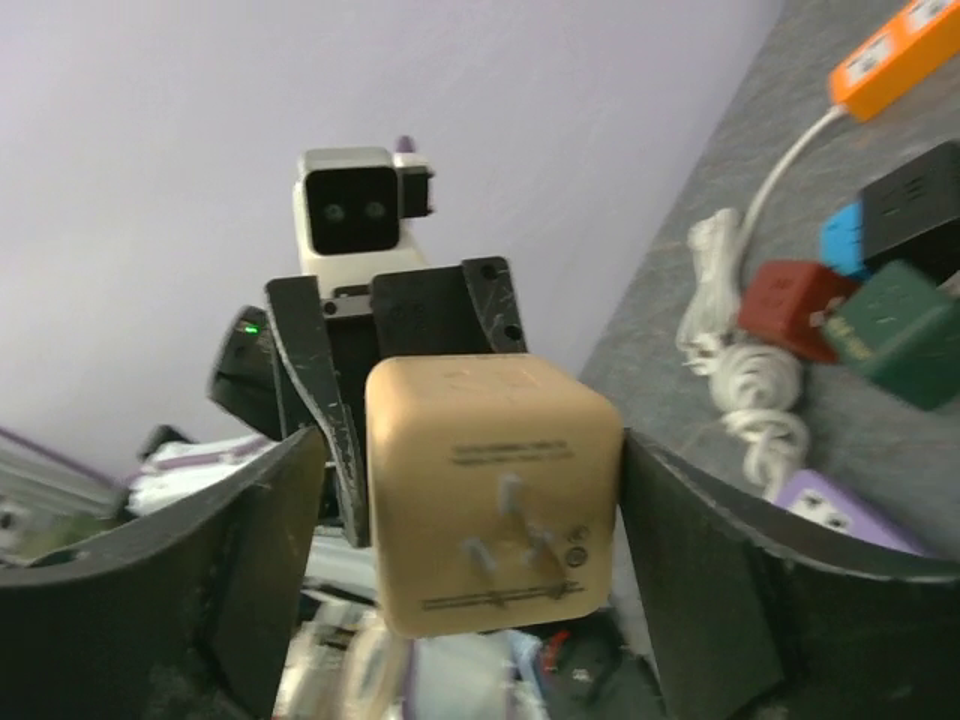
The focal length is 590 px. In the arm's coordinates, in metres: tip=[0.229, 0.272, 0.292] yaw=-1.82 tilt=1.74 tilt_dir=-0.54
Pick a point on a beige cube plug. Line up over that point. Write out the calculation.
Beige cube plug: at (495, 450)
Going straight down, the gripper lands at: (469, 443)
Gap right in the image ≈ 0.013 m
Gap up in the image ≈ -0.017 m
Image right, in the arm's axes = (cos(yaw), sin(yaw)) = (cos(-1.82), sin(-1.82)) = (-0.247, -0.969)
Image up, in the arm's axes = (-sin(yaw), cos(yaw)) = (0.969, -0.247)
Move = gap right * image right + gap up * image up = 0.013 * (-0.247, -0.969) + (-0.017) * (0.969, -0.247) = (-0.020, -0.008) m
New position = tip + move = (0.229, 0.272) + (-0.020, -0.008) = (0.209, 0.264) m
Distance to move = sqrt((-0.020)^2 + (-0.008)^2) = 0.022 m
Lined up before the move (within 0.02 m)? 0.022 >= 0.02, so no
